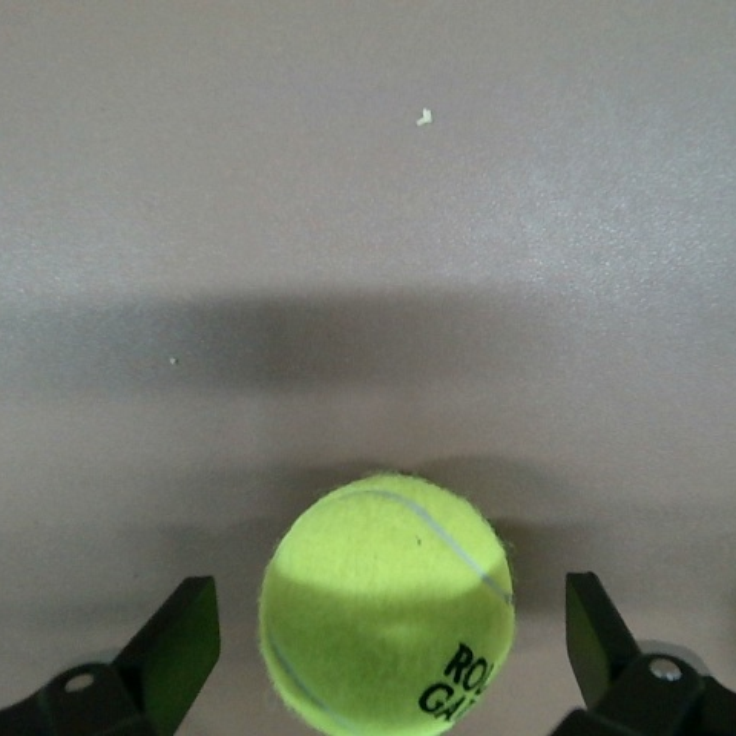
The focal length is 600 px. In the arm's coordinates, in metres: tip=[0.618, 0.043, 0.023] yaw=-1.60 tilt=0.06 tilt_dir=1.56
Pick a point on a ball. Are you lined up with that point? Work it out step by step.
Ball: at (387, 603)
Spot straight below the gripper: (392, 586)
Offset right in the picture ≈ 0.003 m
Offset up in the picture ≈ 0.011 m, after correcting for the viewing angle (in raw pixels, the point is below the landing spot)
Picture right, in the arm's axes = (cos(yaw), sin(yaw)) = (cos(-1.60), sin(-1.60)) = (-0.029, -1.000)
Picture up, in the arm's axes = (-sin(yaw), cos(yaw)) = (1.000, -0.029)
Move = offset right × picture right + offset up × picture up = 0.003 × (-0.029, -1.000) + 0.011 × (1.000, -0.029) = (0.011, -0.003) m
Goal = tip + move = (0.618, 0.043) + (0.011, -0.003) = (0.629, 0.040) m
Length of the move = √(0.011² + (-0.003)²) = 0.011 m
Lined up (within 0.02 m)? 0.011 < 0.02, so yes
